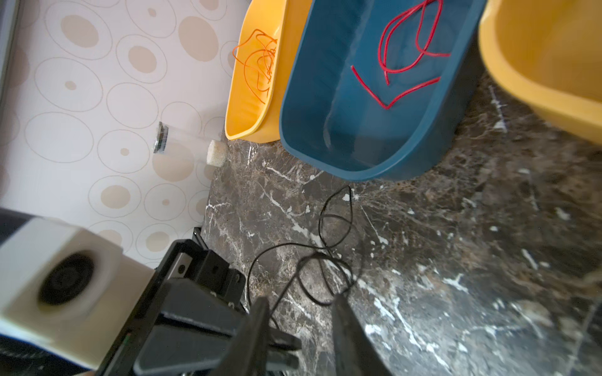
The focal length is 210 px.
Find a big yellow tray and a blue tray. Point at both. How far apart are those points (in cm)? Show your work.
Big yellow tray: at (274, 16), depth ≈ 38.6 cm
Blue tray: at (360, 141), depth ≈ 21.9 cm
Offset in the image plane ≈ 27.2 cm
Depth offset = 38.6 - 21.9 = 16.7 cm
Total distance = sqrt(offset in the image plane^2 + depth offset^2) = sqrt(27.2^2 + 16.7^2) = 31.9 cm
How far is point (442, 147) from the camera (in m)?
0.144
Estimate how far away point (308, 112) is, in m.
0.242
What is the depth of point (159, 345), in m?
0.110
